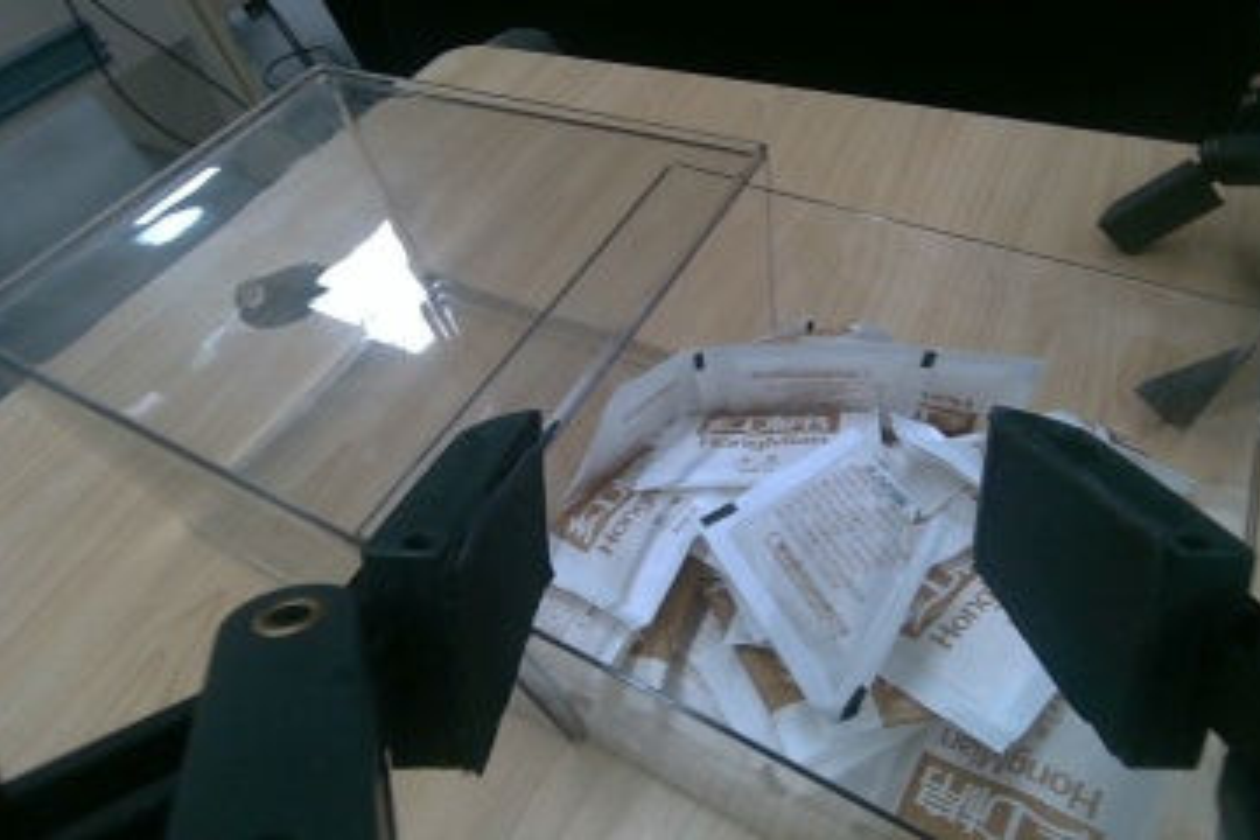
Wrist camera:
Not the length, the width: how wide is the white paper sachet @ (824, 540)? (Unit: centimetres) Reply in plain English. The white paper sachet @ (824, 540): about 5 centimetres.
Checking: how far is the white paper sachet @ (824, 540) from my camera right now? (Unit: centimetres) Reply in plain English. About 18 centimetres from the camera.
